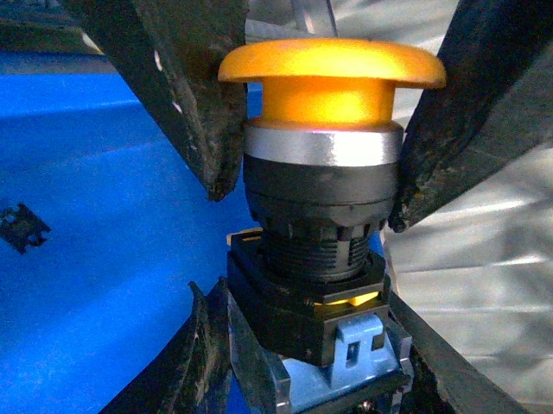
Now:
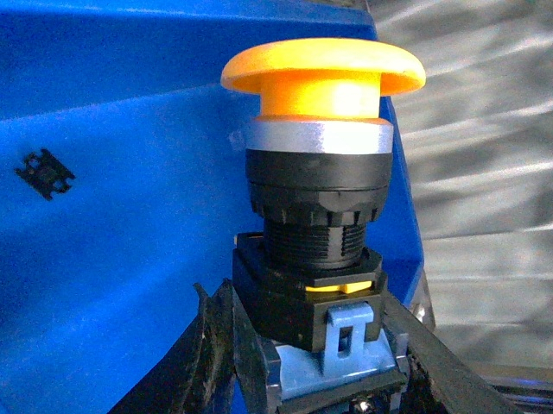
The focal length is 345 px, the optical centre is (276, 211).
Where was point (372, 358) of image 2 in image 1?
moved
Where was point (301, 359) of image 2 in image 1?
moved
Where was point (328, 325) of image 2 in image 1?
moved
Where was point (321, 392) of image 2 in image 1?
moved
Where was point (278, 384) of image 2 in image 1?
moved
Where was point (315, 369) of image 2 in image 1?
moved
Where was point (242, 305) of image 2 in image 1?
on the gripper
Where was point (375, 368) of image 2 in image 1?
moved
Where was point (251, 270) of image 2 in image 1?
on the gripper
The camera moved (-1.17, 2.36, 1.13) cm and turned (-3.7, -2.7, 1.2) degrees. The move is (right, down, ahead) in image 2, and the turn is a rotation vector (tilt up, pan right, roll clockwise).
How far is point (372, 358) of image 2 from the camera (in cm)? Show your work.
Same point in image 1: it moved, so can't triangulate
Estimated depth ~ 7.2 cm
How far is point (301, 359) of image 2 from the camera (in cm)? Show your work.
Same point in image 1: it moved, so can't triangulate
Estimated depth ~ 7.1 cm
